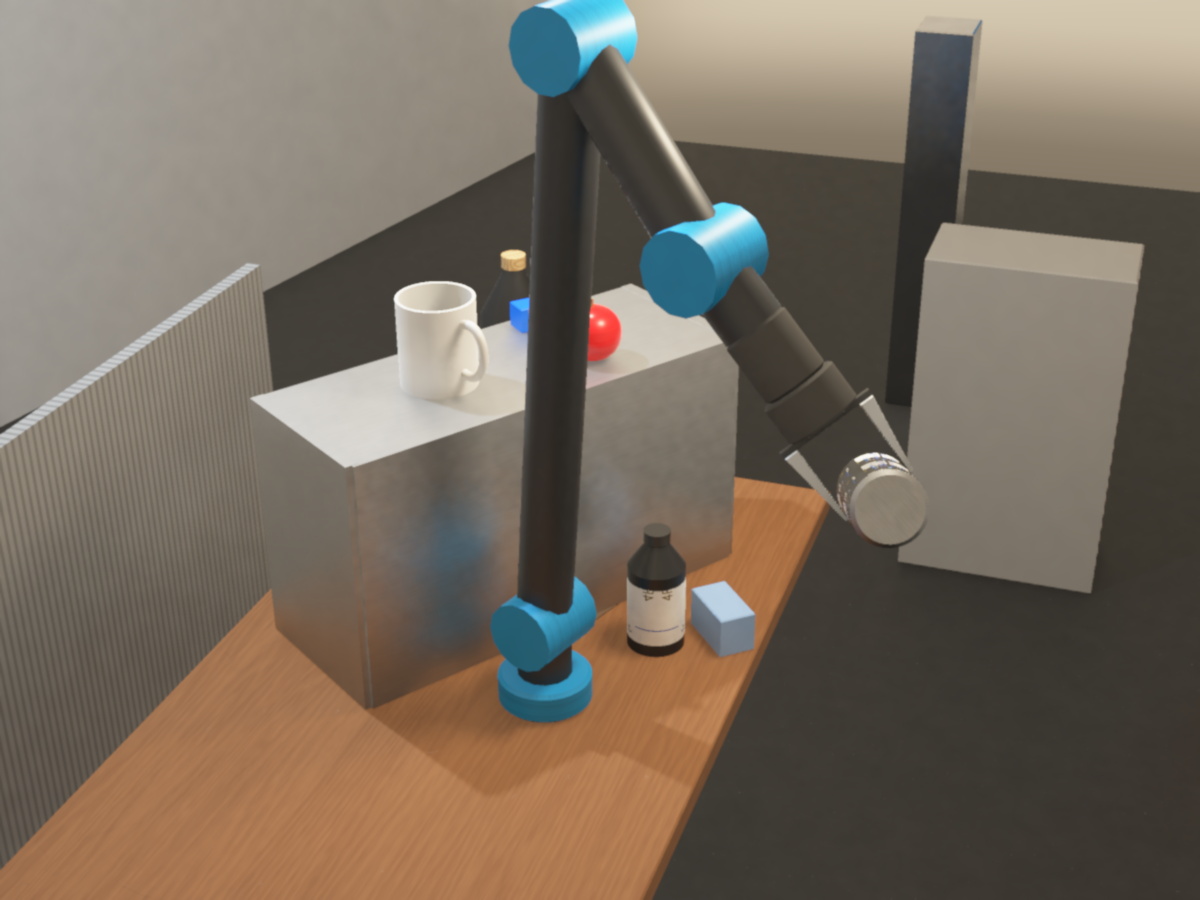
Q: What distance is there between the bottle at pixel (656, 595) and the block at pixel (722, 619)?
A: 0.08 m
Q: Say the depth of the spot at (521, 178).
A: 6.29 m
Q: At what distance from the camera does the block at pixel (722, 619) appear?
A: 1.86 m
Q: What's the distance to the mug at pixel (439, 340) from the camera position?
A: 1.77 m
Q: What's the z-distance of the bottle at pixel (656, 595) from the camera?
A: 1.85 m
